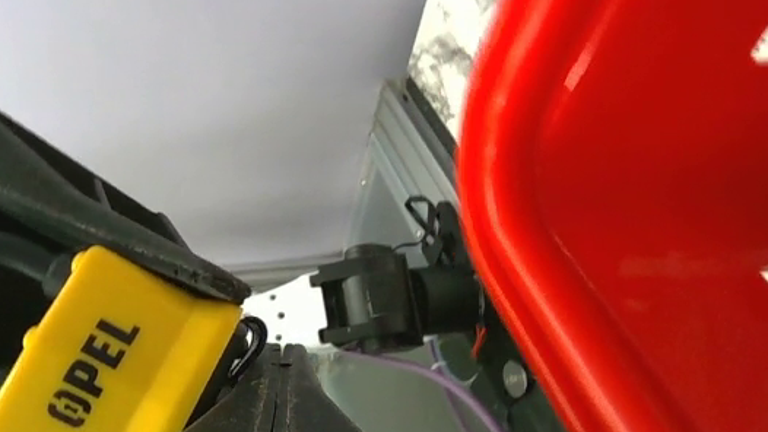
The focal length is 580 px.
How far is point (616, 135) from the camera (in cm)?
7.8
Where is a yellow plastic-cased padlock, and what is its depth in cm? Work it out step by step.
Pixel: (110, 374)
Endpoints: (27, 333), (187, 418)
Apparent span = sqrt((187 - 27)^2 + (418 - 333)^2) = 181 px
Physical span: about 3.3 cm
Distance = focal length * physical span / apparent span = 580 * 3.3 / 181 = 10.6 cm
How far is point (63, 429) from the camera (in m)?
0.104
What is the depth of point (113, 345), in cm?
10.9
